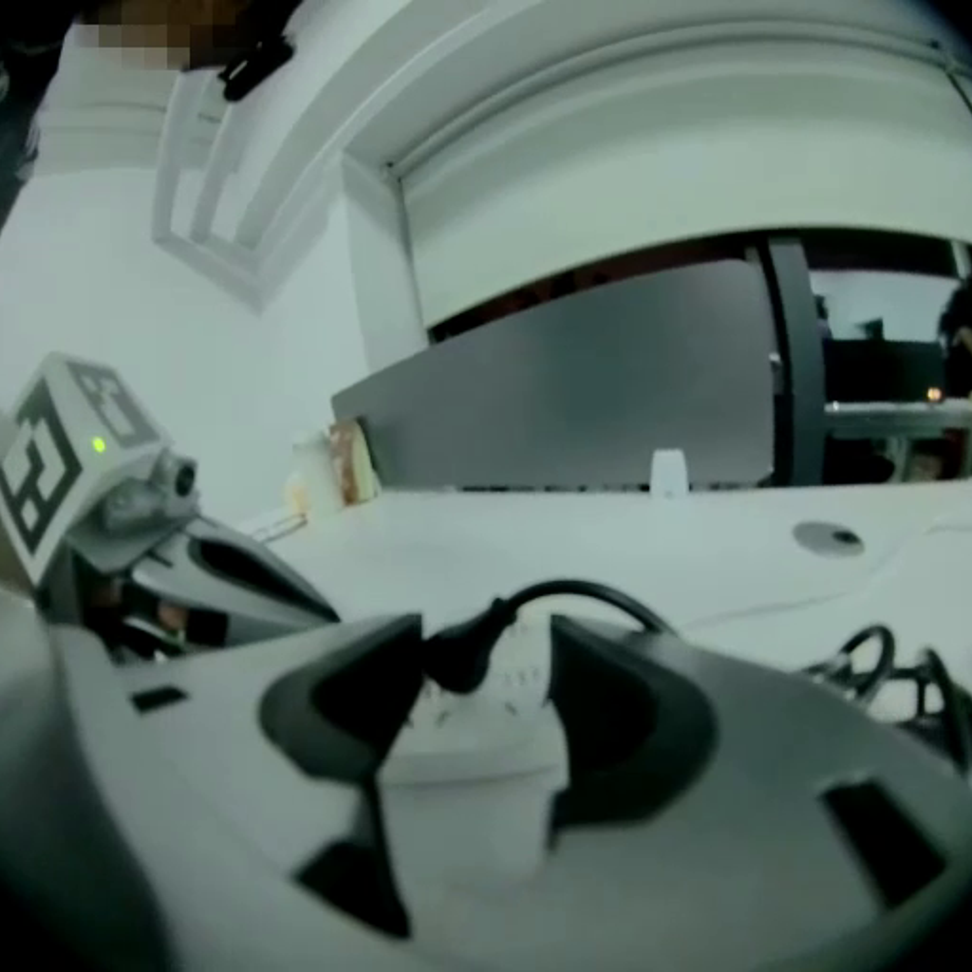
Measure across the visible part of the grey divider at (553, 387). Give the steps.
Physical size ≈ 23.4 cm
Endpoints: (551, 303), (556, 485)
Apparent size = √((556 − 551)² + (485 − 303)²) = 182 px
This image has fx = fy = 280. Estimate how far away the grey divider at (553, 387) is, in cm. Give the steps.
Depth = focal length × physical size ÷ apparent size = 280 × 23.4 ÷ 182 = 36.0 cm
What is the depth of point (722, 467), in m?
0.260
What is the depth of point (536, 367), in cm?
34.7
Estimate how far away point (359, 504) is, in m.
0.588
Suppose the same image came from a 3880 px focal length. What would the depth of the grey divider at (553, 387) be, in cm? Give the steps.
Depth = focal length × physical size ÷ apparent size = 3880 × 23.4 ÷ 182 = 498.9 cm
